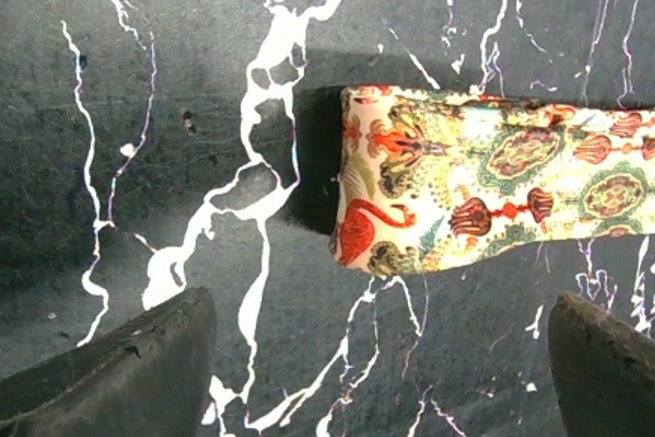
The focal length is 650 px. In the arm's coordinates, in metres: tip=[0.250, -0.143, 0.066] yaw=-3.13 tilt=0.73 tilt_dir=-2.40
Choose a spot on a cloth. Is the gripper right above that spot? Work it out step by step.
Cloth: at (479, 174)
Where the gripper would land: (280, 225)
Offset right in the picture ≈ 0.044 m
Offset up in the picture ≈ 0.017 m
Picture right, in the arm's axes = (cos(yaw), sin(yaw)) = (cos(-3.13), sin(-3.13)) = (-1.000, -0.012)
Picture up, in the arm's axes = (-sin(yaw), cos(yaw)) = (0.012, -1.000)
Move = offset right × picture right + offset up × picture up = 0.044 × (-1.000, -0.012) + 0.017 × (0.012, -1.000) = (-0.044, -0.018) m
New position = tip + move = (0.250, -0.143) + (-0.044, -0.018) = (0.206, -0.161) m
Length of the move = √((-0.044)² + (-0.018)²) = 0.048 m
Lined up (within 0.02 m)? 0.048 ≥ 0.02, so no
